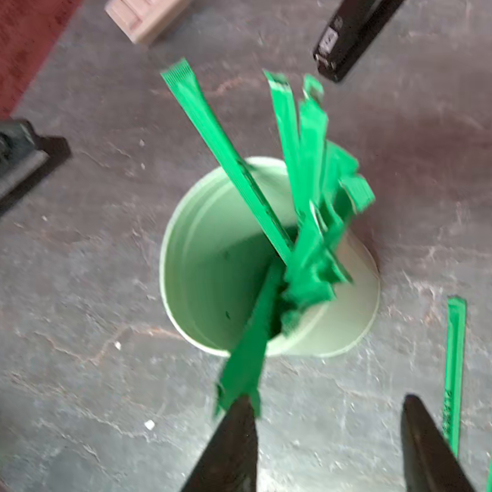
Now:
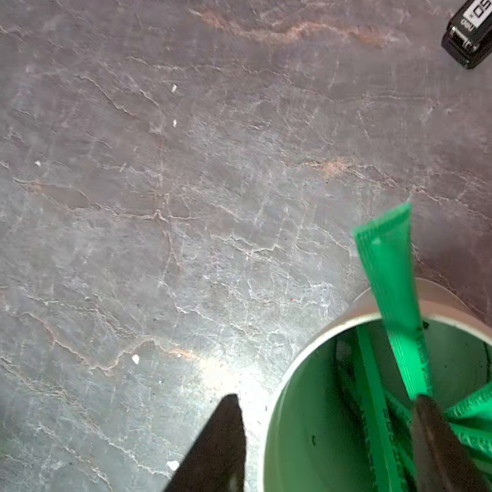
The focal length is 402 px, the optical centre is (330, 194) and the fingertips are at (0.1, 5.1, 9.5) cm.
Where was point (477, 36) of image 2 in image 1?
[334, 58]
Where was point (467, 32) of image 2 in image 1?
[325, 56]
